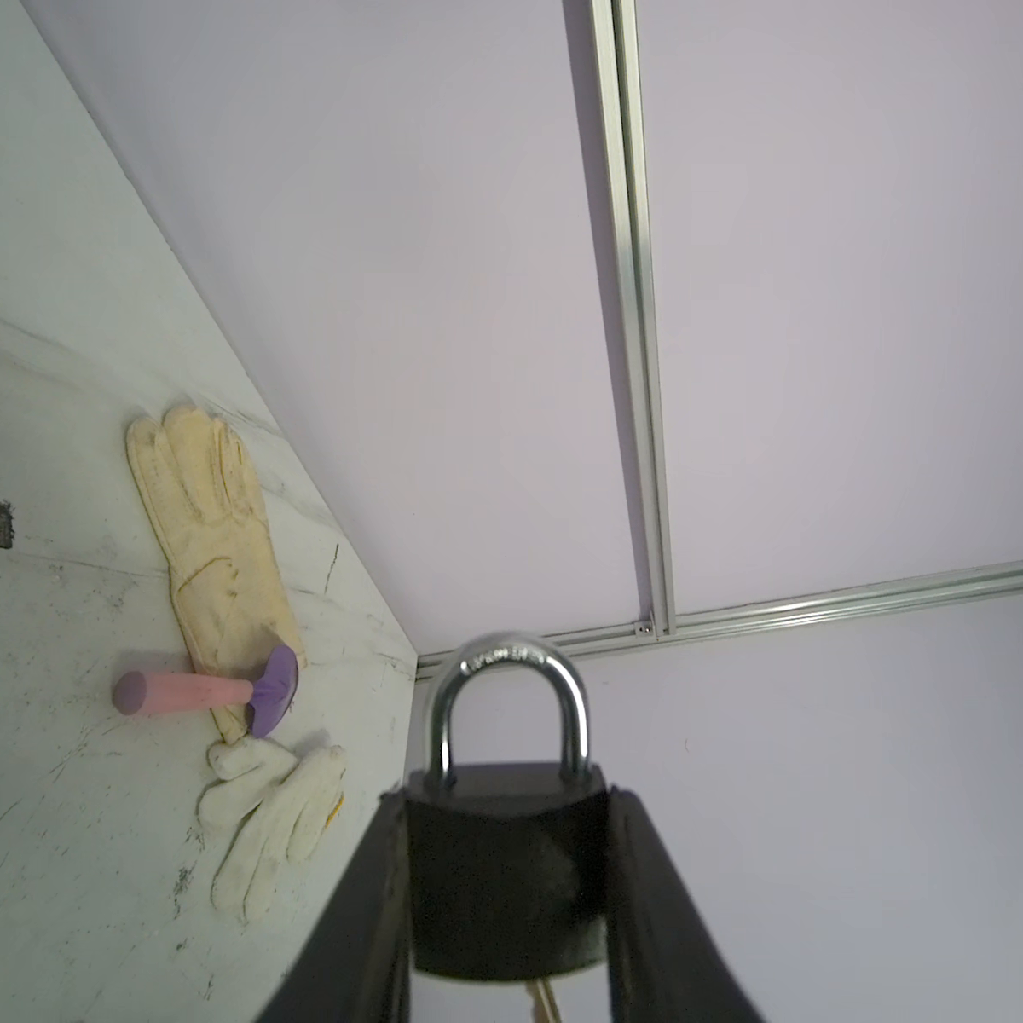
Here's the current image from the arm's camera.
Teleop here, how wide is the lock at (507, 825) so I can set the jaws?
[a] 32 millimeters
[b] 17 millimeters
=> [a] 32 millimeters
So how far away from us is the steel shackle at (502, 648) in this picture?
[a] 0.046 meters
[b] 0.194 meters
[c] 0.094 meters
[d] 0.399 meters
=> [c] 0.094 meters
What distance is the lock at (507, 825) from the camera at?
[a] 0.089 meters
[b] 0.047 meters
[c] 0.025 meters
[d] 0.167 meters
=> [a] 0.089 meters
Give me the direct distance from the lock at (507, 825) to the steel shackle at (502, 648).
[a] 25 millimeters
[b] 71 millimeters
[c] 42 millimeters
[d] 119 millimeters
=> [a] 25 millimeters
